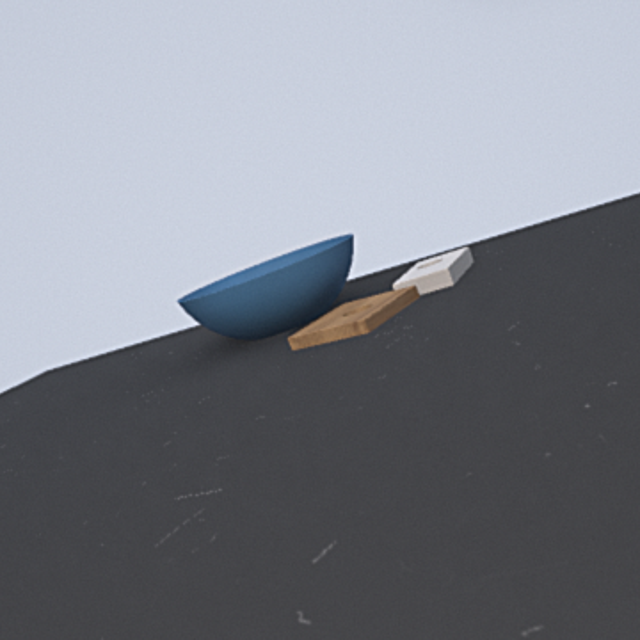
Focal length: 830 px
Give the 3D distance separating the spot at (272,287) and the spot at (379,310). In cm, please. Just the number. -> 12
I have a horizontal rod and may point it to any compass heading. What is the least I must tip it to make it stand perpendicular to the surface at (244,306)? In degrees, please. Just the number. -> 29
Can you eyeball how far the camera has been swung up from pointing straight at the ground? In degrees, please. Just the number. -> 82
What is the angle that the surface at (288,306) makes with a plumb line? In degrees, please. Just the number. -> 41
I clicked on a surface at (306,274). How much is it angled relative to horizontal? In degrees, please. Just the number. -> 67
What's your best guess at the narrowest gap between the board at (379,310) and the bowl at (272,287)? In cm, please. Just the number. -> 3
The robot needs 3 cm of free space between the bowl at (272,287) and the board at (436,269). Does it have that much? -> yes
